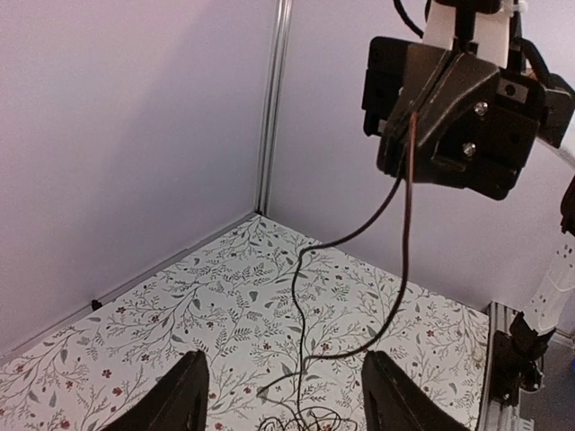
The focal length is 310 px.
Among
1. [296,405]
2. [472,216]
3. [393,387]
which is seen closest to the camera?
[393,387]

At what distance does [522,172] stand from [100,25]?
2.828ft

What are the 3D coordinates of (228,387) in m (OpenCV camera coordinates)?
(-0.089, 0.279, 0.426)

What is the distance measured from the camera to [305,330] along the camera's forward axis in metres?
0.55

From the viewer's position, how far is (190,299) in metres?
0.58

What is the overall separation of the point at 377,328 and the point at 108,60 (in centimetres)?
69.8

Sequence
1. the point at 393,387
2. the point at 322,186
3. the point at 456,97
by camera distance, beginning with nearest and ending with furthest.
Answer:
the point at 393,387 < the point at 456,97 < the point at 322,186

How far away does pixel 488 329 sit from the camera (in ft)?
1.87

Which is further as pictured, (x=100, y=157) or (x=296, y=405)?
(x=100, y=157)

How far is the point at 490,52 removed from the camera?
12.3cm

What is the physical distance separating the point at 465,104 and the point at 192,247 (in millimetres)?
727

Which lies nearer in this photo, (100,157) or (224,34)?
(100,157)

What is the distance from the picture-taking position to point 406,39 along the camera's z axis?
0.58 meters

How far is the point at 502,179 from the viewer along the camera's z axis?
0.13 m

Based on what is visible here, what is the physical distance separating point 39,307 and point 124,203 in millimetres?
268

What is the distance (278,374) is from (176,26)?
64.8 cm

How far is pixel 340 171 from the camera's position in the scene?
789 mm

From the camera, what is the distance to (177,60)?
0.52m

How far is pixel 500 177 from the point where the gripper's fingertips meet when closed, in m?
0.14

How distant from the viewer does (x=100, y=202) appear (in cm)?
49.0

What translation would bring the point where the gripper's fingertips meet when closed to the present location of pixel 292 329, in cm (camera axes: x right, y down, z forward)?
(1.4, 17.2, 45.6)

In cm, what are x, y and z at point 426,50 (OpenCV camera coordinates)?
(6.7, -7.6, 12.1)

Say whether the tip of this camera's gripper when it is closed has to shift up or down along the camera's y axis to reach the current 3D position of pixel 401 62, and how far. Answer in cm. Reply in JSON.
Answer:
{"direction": "up", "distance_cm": 13.0}

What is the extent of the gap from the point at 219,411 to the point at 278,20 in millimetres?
865

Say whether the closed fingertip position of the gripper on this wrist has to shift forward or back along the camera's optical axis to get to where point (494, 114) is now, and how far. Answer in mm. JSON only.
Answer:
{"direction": "forward", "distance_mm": 31}

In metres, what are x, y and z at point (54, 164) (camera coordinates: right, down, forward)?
(-0.365, -0.074, 0.388)

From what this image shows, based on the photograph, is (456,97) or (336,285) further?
(336,285)
